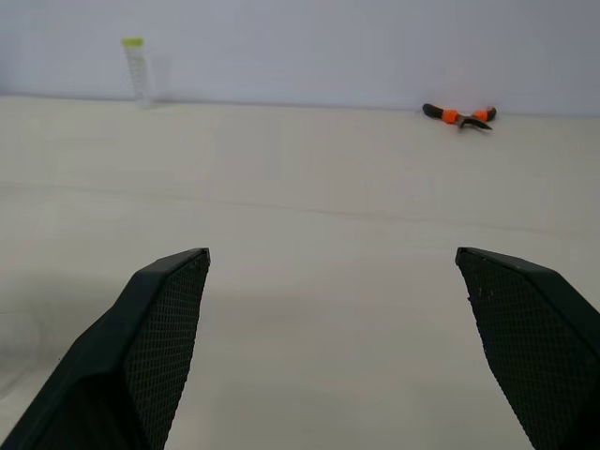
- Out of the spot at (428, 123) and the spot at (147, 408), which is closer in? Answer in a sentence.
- Between the spot at (428, 123) and the spot at (147, 408), the lens is nearest to the spot at (147, 408).
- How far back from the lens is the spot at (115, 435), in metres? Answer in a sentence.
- From where the picture was taken, the spot at (115, 435) is about 0.060 m away.
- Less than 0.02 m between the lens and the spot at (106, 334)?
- nope
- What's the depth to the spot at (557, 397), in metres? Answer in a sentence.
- The spot at (557, 397) sits 0.064 m from the camera.
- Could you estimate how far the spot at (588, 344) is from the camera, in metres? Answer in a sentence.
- The scene depth at the spot at (588, 344) is 0.059 m.
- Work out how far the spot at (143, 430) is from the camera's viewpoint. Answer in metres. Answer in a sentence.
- The range from the camera to the spot at (143, 430) is 0.063 m.
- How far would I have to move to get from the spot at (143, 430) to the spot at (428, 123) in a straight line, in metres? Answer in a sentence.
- Going straight from the spot at (143, 430) to the spot at (428, 123) covers 0.605 m.
